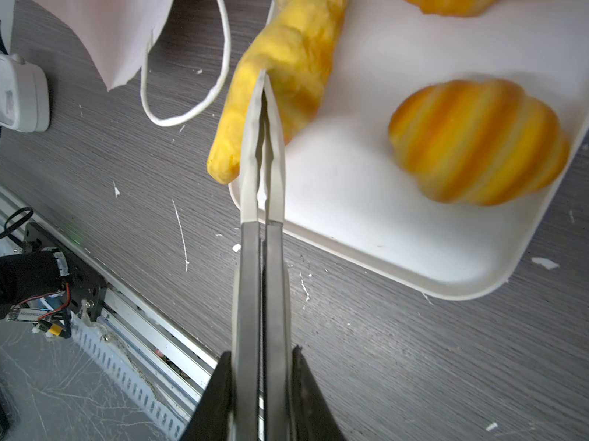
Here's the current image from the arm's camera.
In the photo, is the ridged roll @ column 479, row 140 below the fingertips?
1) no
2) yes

1)

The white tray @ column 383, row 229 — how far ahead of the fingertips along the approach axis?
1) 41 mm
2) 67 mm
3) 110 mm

3)

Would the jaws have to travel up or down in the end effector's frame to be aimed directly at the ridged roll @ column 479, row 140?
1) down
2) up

2)

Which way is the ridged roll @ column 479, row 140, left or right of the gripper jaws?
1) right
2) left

1)

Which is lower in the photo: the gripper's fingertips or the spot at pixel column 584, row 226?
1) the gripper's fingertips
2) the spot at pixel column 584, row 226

1)

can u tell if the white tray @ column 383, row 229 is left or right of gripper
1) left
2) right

2)

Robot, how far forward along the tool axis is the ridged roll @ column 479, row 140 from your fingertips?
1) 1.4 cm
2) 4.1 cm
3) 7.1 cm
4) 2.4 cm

3)

